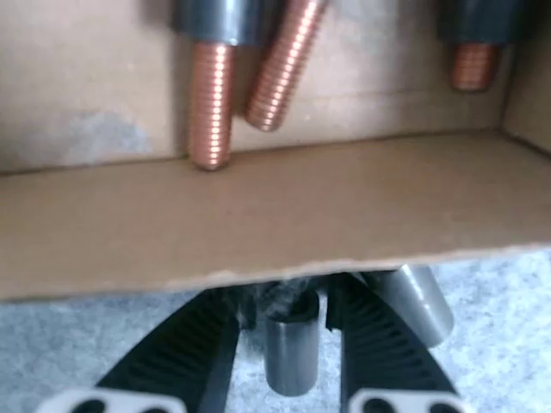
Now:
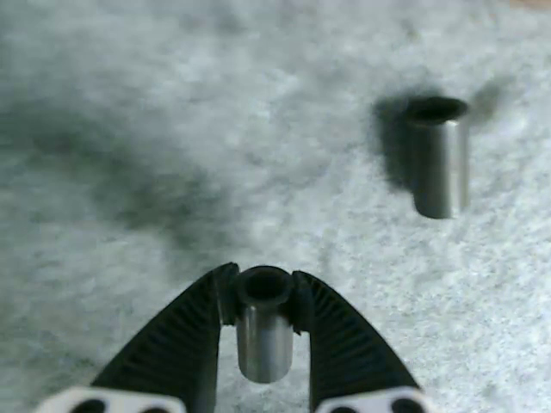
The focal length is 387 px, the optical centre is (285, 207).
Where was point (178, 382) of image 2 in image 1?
on the gripper
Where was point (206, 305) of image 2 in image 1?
on the gripper
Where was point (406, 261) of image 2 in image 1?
hidden
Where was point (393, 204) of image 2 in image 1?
hidden
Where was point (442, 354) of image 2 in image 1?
out of view
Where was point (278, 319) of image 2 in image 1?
moved
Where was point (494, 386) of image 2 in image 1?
out of view
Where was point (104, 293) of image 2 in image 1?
out of view
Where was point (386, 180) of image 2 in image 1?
hidden
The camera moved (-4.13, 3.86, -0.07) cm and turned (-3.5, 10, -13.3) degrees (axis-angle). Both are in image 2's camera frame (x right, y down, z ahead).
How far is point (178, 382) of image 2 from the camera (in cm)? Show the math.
Same point in image 1: it moves with the camera, so can't triangulate
Estimated depth ≈ 7.9 cm
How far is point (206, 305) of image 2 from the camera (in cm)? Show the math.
Same point in image 1: it moves with the camera, so can't triangulate
Estimated depth ≈ 10.4 cm
